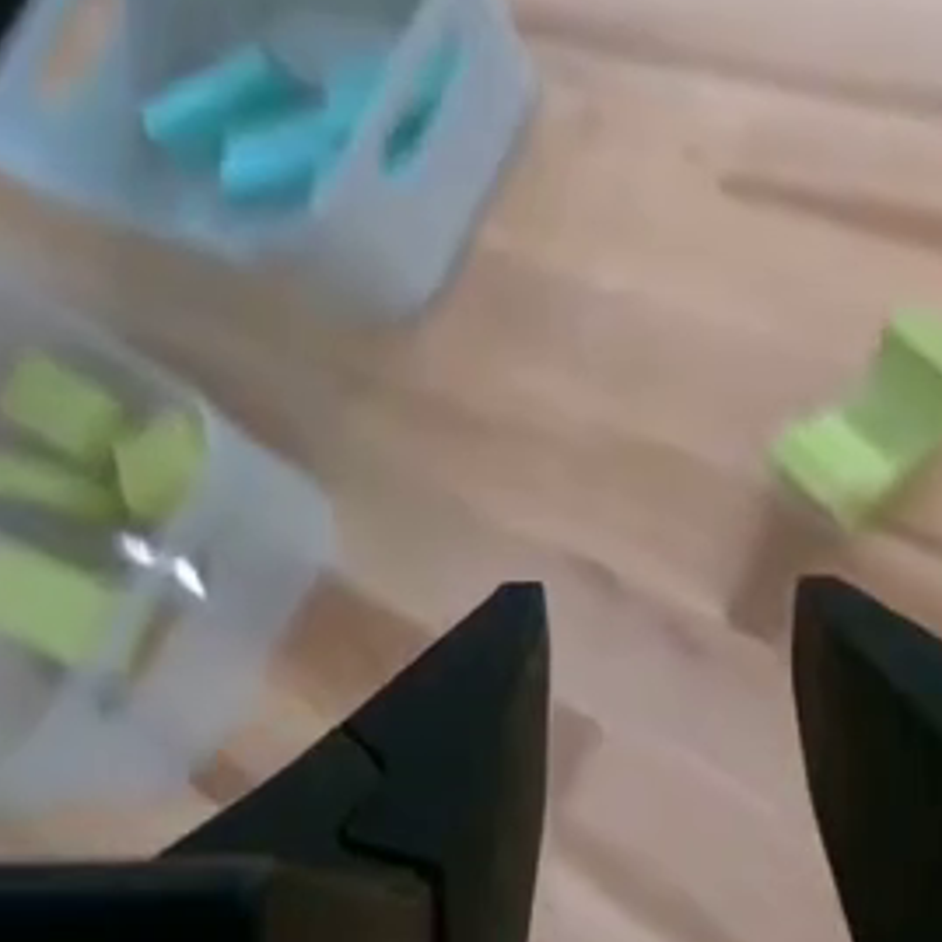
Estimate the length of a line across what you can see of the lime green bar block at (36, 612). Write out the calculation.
Actual span ≈ 3.3 cm
Edges: (22, 647), (59, 560)
Span in the image = √((59 − 22)² + (647 − 560)²) = 95 px
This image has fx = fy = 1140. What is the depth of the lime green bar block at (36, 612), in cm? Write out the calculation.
Distance = focal length × actual span / span in the image = 1140 × 3.3 / 95 = 39.6 cm
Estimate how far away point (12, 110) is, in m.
0.458
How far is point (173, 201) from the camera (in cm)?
50.2
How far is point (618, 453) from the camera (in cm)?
37.9
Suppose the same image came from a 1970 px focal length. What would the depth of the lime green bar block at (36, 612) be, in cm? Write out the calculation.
Distance = focal length × actual span / span in the image = 1970 × 3.3 / 95 = 68.4 cm
